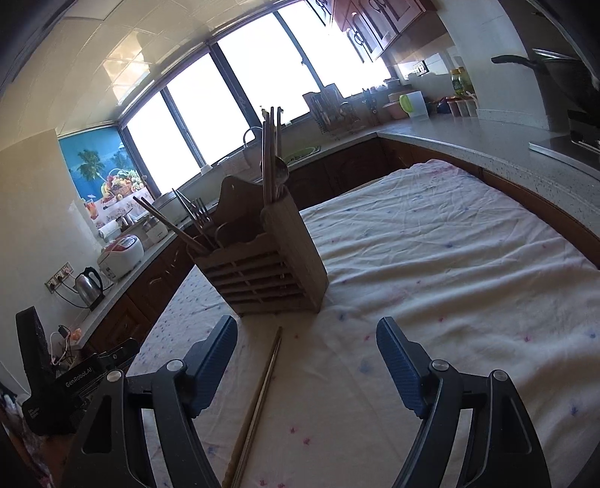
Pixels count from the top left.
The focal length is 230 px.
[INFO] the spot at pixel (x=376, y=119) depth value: 1.393 m.
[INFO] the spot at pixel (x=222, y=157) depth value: 1.972 m.
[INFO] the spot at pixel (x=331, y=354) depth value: 0.218 m.
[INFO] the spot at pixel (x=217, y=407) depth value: 0.209 m.
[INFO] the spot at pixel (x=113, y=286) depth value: 1.068 m.
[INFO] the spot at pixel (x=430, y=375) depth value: 0.066 m.
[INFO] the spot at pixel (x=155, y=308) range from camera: 1.092 m.
